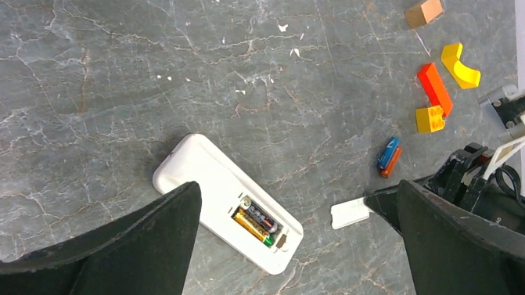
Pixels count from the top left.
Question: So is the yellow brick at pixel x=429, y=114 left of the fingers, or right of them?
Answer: Should be right.

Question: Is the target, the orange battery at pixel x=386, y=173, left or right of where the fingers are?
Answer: Going by the photo, right.

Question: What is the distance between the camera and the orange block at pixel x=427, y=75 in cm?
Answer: Depth: 44.1 cm.

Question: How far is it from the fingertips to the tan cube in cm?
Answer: 36.0 cm.

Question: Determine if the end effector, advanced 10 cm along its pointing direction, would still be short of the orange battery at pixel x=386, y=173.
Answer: Yes.

